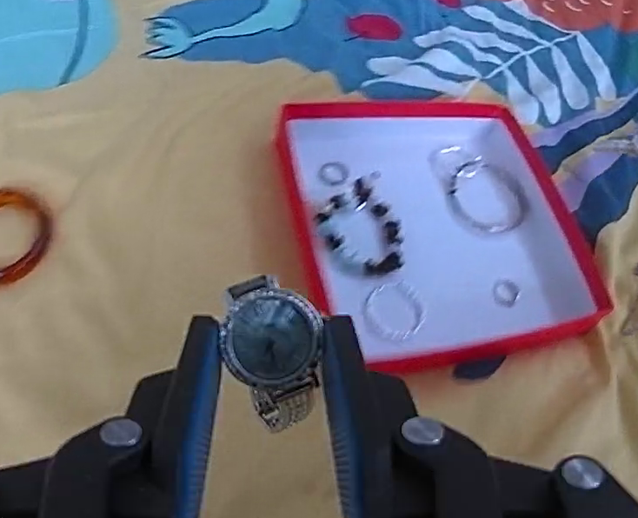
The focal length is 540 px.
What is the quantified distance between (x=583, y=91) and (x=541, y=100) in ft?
0.26

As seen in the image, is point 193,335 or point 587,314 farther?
point 587,314

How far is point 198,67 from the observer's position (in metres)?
0.45

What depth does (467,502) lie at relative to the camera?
6.9 cm

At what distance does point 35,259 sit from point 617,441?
408 millimetres

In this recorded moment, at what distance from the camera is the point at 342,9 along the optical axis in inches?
21.37

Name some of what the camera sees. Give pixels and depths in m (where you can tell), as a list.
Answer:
- black-and-white bead bracelet [361, 233]
- red box [501, 319]: 0.360 m
- yellow dinosaur bedspread [72, 162]: 0.361 m
- silver watch [272, 347]: 0.116 m
- silver bangle [487, 202]
- amber bangle [1, 239]

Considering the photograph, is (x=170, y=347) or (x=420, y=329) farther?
(x=420, y=329)

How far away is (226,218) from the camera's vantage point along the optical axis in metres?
0.36

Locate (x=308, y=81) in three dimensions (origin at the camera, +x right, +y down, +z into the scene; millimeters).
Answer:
(-8, -156, 452)

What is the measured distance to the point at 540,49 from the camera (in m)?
0.56

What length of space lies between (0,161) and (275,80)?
24.2 centimetres

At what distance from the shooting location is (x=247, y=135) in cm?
40.7

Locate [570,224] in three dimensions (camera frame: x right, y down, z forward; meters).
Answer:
(0.193, -0.021, 0.376)

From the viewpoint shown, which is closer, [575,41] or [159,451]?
[159,451]

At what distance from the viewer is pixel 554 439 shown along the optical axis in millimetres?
305

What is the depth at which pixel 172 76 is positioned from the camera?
433 mm

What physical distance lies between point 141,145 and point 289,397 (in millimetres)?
316
